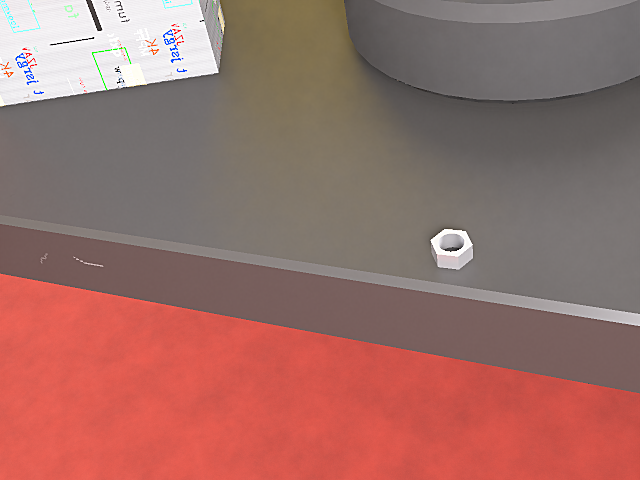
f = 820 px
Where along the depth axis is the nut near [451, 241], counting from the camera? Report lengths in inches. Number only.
8.6
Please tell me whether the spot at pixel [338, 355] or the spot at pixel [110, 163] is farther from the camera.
spot at pixel [338, 355]
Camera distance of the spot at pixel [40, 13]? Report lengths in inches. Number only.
11.3
